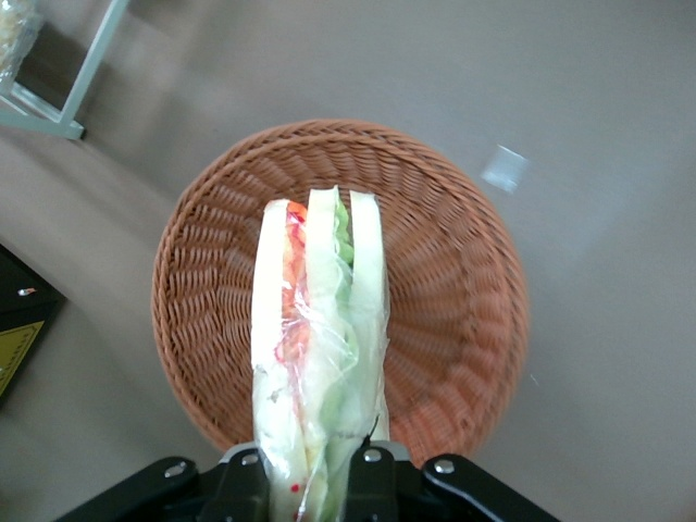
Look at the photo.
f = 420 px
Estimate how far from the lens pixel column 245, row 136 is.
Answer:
375 mm
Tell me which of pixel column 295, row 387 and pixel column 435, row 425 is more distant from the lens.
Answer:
Pixel column 435, row 425
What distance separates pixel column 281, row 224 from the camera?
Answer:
172 mm
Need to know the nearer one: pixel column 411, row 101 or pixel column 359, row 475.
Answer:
Pixel column 359, row 475
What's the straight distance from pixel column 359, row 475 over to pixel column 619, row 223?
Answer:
321 mm
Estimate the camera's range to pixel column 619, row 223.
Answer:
331 mm
